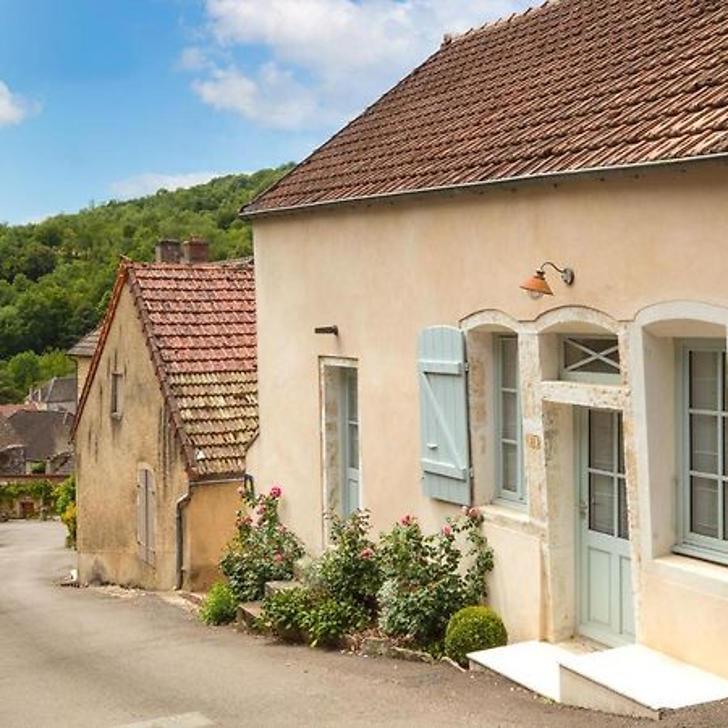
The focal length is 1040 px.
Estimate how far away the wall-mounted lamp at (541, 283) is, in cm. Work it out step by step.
Opposite edges: (533, 298), (567, 266)
Physical size ≈ 34.8 cm
Size in the image = √((567 − 533)² + (298 − 266)²) = 47 px
Depth = focal length × physical size / size in the image = 1040 × 34.8 / 47 = 770.0 cm
